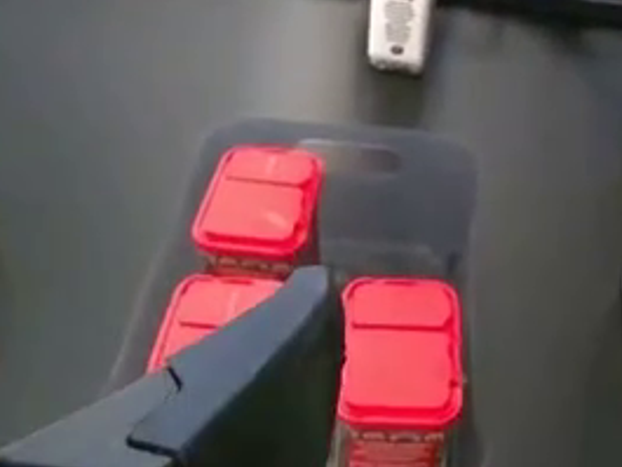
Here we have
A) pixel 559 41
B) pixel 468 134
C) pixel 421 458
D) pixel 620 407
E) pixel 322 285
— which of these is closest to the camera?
pixel 322 285

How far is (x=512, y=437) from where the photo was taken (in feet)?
1.196

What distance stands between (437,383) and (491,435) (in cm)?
10.0

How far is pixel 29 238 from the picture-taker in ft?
1.496

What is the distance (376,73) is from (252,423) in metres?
0.516

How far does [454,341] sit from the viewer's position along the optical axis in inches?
11.75

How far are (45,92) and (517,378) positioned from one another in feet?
1.195

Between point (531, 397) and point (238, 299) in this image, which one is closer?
point (238, 299)

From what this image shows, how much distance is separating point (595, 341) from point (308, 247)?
0.556ft

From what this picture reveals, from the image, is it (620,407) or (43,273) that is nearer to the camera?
(620,407)

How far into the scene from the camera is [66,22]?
1.987ft

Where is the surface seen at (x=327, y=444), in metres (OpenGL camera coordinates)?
(0.003, -0.026, -0.097)

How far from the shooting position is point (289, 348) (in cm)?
8.3

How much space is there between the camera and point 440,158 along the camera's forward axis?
391 mm

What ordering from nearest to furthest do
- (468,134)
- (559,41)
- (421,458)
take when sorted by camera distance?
(421,458) → (468,134) → (559,41)

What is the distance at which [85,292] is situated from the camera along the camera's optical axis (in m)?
0.430

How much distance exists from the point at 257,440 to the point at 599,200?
0.448 meters

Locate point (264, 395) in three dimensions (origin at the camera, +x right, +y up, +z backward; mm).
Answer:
(-4, -15, -77)

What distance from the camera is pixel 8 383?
0.393 m

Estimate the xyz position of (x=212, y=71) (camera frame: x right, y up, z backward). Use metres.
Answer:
(-0.068, 0.117, -0.565)

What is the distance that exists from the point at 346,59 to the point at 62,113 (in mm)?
200

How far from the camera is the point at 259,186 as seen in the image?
357mm

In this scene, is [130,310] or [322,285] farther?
[130,310]
